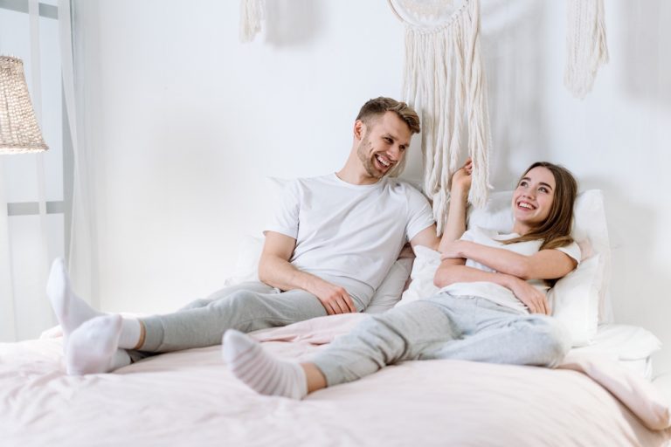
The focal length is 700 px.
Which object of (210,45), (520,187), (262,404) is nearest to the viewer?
(262,404)

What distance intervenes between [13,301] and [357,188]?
1.43m

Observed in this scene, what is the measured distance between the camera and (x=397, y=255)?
2.16m

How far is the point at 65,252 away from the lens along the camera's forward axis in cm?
289

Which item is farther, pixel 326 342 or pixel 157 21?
pixel 157 21

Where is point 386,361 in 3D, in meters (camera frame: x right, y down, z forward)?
(0.10, 0.28, 1.41)

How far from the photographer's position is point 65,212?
292 centimetres

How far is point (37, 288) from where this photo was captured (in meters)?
2.74

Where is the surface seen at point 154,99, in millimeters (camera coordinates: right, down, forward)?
(-764, -524, 2934)

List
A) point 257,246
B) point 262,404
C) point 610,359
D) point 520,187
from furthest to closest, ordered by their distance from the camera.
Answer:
1. point 257,246
2. point 520,187
3. point 610,359
4. point 262,404

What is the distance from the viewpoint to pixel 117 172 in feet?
9.95

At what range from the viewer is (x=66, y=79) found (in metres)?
2.86

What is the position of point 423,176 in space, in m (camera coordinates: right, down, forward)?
(0.29, -0.15, 2.27)

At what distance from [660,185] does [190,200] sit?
1.78m

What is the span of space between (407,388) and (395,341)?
0.67ft

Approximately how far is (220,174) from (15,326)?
0.97m

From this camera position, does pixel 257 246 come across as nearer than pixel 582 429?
No

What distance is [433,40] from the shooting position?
2059 millimetres

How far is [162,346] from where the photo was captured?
4.94ft

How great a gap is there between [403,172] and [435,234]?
33cm

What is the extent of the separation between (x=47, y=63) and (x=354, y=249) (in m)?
1.60

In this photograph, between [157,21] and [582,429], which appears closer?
[582,429]

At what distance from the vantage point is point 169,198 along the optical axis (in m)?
2.93
